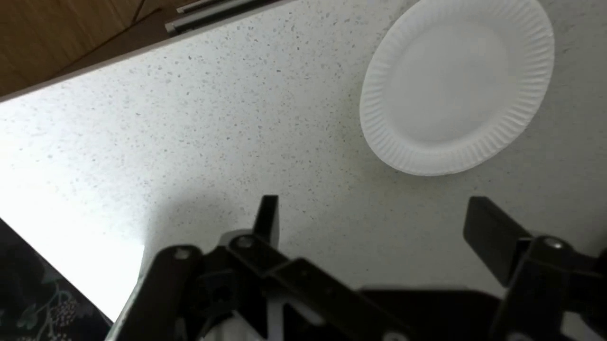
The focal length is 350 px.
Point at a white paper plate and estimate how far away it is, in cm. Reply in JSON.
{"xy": [450, 95], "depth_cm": 40.3}
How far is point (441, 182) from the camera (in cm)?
47.4
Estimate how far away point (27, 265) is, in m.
0.828
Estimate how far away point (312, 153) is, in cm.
42.6
